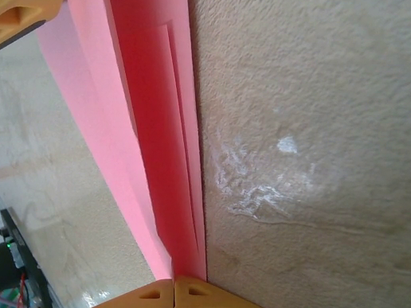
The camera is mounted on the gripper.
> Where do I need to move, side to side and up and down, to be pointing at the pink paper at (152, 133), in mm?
left by 6 / up by 46
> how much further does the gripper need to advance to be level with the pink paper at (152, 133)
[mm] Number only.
10
